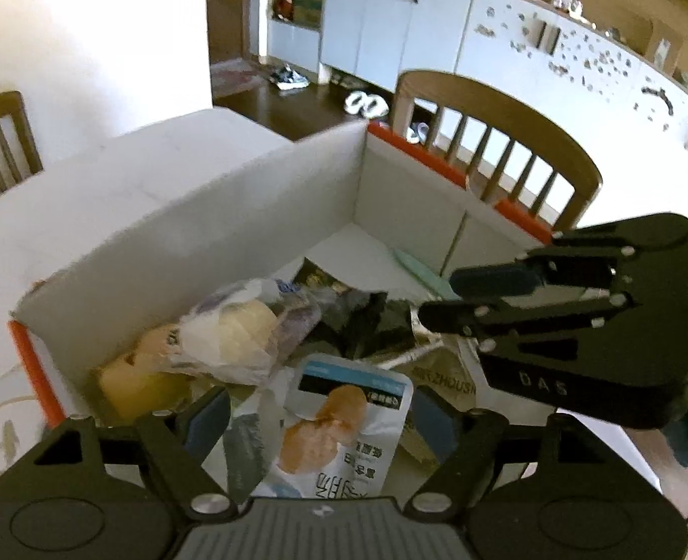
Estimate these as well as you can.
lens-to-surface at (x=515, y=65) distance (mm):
1386
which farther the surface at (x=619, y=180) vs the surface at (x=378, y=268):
surface at (x=619, y=180)
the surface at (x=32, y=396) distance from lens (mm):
204
